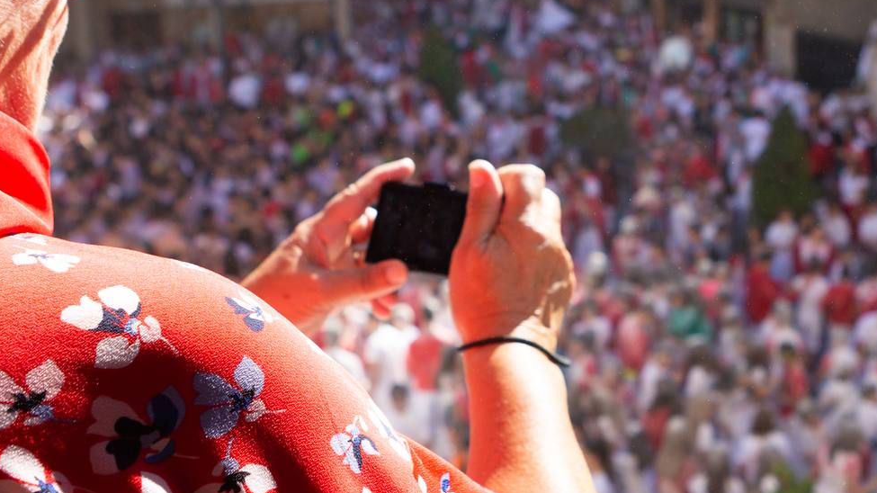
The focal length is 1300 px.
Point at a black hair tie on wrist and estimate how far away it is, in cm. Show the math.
Pixel: (519, 343)
Endpoints: (458, 346), (571, 359)
Apparent size = √((571 − 458)² + (359 − 346)²) = 114 px
Actual size ≈ 6.0 cm
Depth = focal length × actual size ÷ apparent size = 1300 × 6.0 ÷ 114 = 68.4 cm
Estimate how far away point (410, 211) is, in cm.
75.9
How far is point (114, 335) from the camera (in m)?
0.438
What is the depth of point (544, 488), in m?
0.602
